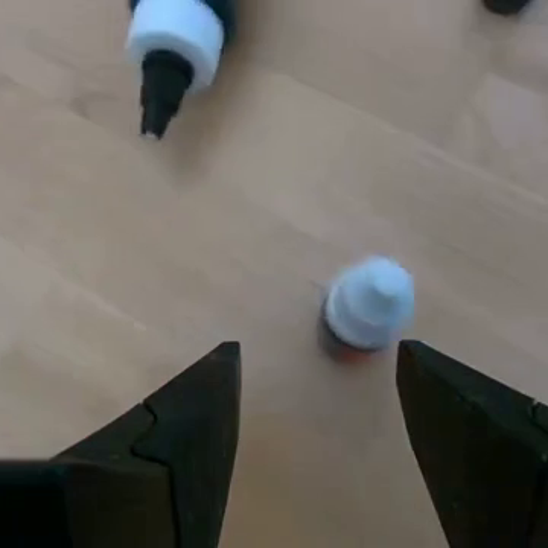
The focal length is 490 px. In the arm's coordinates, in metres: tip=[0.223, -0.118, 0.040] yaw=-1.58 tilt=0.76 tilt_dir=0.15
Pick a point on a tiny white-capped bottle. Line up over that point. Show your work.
Tiny white-capped bottle: pixel (369, 305)
Going straight down, the gripper lands at: (324, 382)
Offset right in the image ≈ 0.013 m
Offset up in the image ≈ 0.015 m
Image right, in the arm's axes = (cos(yaw), sin(yaw)) = (cos(-1.58), sin(-1.58)) = (-0.009, -1.000)
Image up, in the arm's axes = (-sin(yaw), cos(yaw)) = (1.000, -0.009)
Move = offset right * image right + offset up * image up = 0.013 * (-0.009, -1.000) + 0.015 * (1.000, -0.009) = (0.015, -0.013) m
Target = tip + move = (0.223, -0.118) + (0.015, -0.013) = (0.238, -0.131) m
Length of the move = sqrt(0.015^2 + (-0.013)^2) = 0.01985 m
Lined up before the move (within 0.02 m)? 0.01985 < 0.02, so yes
